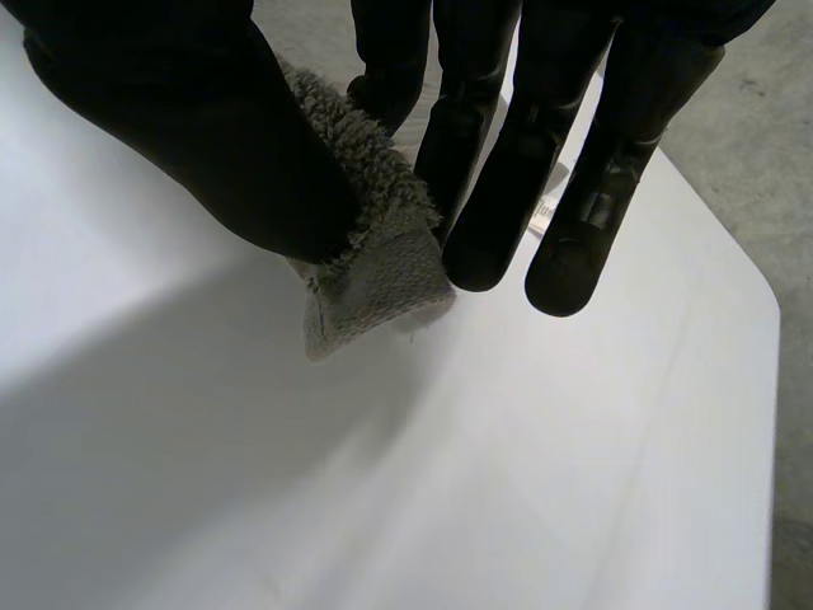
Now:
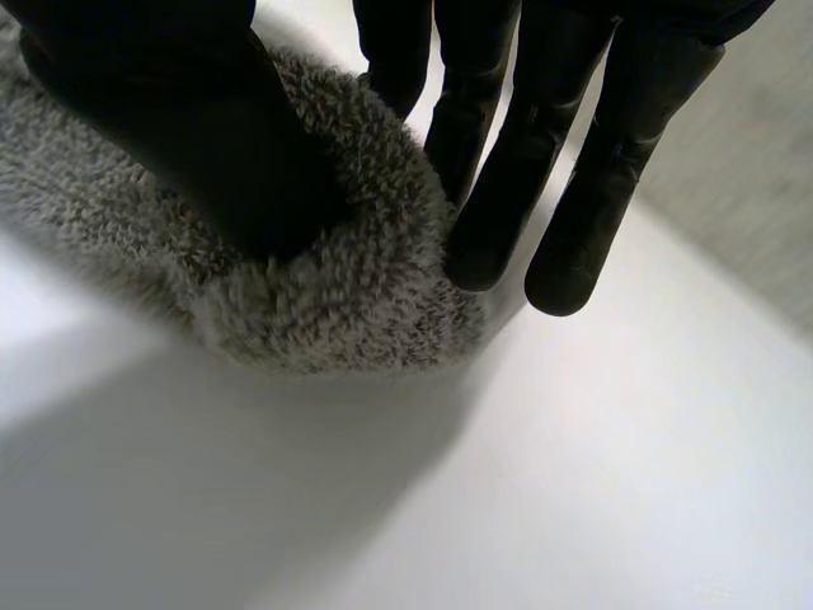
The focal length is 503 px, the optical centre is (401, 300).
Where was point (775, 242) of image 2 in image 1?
[727, 139]
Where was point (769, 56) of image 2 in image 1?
out of view
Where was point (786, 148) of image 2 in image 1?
[758, 41]
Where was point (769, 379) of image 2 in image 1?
[646, 257]
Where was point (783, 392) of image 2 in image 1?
[654, 269]
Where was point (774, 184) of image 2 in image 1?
[737, 80]
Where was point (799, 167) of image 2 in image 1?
[765, 63]
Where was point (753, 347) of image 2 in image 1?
[650, 231]
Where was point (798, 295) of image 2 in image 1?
[736, 194]
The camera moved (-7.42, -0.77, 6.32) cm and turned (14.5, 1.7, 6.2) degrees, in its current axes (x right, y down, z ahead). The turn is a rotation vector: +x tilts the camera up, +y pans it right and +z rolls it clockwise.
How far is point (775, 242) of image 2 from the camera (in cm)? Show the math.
Same point in image 1: (727, 139)
Lens distortion: small
Without the rotation = (727, 139) rotated by (-14.5, -1.7, -6.2) degrees = (678, 242)
Disparity in x = 678 - 775 = -97 px
Pixels from centre = 678 - 401 = 277 px
Depth = (focal length * move right - pixels from centre * move ahead) / disparity = (503 * (-7.42) - 277 * 6.32) / (-97) = (-3732.26 - 1750.64) / (-97) = -5482.9 / (-97) = 56.5 cm
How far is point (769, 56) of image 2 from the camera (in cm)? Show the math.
Same point in image 1: out of view, so can't triangulate
Estimated depth ≈ 51.0 cm
